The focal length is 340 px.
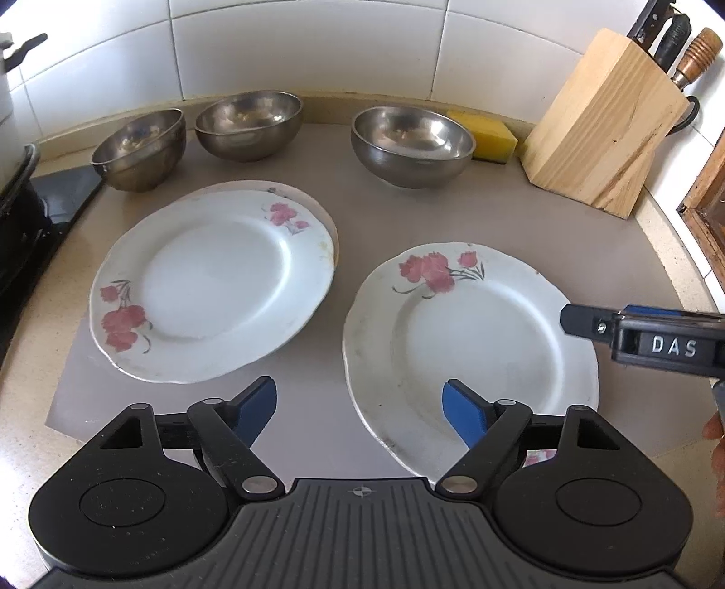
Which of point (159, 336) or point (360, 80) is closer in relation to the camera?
point (159, 336)

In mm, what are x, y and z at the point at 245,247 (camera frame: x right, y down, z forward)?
(-89, -40, 241)

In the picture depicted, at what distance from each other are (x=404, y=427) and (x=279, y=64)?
0.41 m

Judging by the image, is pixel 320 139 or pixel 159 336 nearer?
pixel 159 336

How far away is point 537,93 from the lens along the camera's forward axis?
33.3 centimetres

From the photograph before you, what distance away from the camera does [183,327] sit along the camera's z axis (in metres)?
0.19

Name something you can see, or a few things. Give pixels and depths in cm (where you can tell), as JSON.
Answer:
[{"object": "white floral plate", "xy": [471, 335], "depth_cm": 20.9}, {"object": "dark stove", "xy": [27, 217]}, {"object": "wooden knife block", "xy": [607, 122], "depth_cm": 25.1}, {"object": "yellow sponge", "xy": [491, 133], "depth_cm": 33.5}]

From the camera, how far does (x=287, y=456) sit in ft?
0.55

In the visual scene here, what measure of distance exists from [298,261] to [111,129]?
45.3 centimetres

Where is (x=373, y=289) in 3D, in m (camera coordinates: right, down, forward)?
(0.006, -0.007, 0.213)

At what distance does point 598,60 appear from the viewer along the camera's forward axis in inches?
8.60

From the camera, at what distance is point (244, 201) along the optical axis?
26.5 cm

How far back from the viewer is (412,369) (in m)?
0.19

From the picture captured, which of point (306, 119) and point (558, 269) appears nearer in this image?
point (558, 269)

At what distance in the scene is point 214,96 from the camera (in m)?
0.36

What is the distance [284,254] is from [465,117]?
0.29m

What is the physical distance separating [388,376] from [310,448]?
6.0 centimetres

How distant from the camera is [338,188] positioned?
30.5 cm
